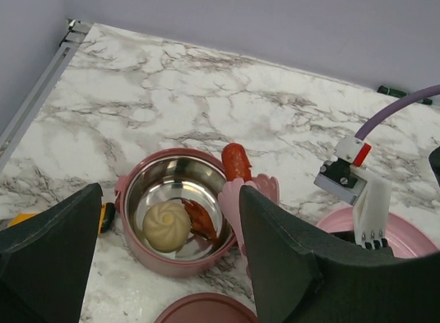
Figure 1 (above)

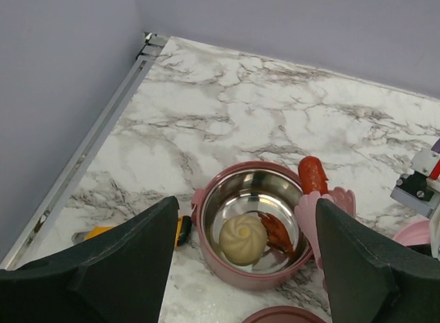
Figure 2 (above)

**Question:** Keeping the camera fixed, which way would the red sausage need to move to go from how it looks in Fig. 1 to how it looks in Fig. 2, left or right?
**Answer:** right

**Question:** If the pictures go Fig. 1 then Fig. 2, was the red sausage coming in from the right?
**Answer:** no

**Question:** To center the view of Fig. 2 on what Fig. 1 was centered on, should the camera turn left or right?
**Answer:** right

